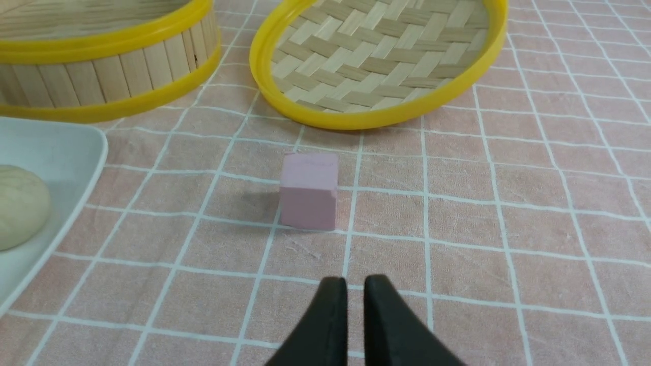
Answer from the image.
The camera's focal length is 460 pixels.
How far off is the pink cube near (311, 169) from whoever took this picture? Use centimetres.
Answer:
28.2 centimetres.
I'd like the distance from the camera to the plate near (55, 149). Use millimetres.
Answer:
Its depth is about 326 millimetres.
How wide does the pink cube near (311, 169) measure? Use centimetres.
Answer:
3.4 centimetres
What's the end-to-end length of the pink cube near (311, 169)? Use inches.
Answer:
close to 1.9 inches
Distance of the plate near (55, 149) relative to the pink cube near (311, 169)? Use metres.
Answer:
approx 0.188 metres
